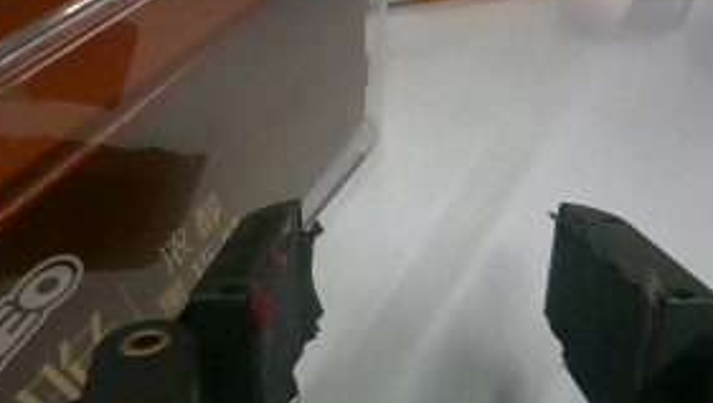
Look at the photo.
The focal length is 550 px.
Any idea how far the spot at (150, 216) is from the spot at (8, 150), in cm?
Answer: 2.6 cm
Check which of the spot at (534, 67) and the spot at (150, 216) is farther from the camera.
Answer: the spot at (534, 67)
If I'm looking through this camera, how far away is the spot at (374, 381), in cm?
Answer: 11.3 cm
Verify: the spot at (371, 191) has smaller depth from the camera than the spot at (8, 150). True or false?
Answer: false
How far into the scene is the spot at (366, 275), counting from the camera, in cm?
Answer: 13.0 cm
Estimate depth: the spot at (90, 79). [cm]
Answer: 7.1 cm
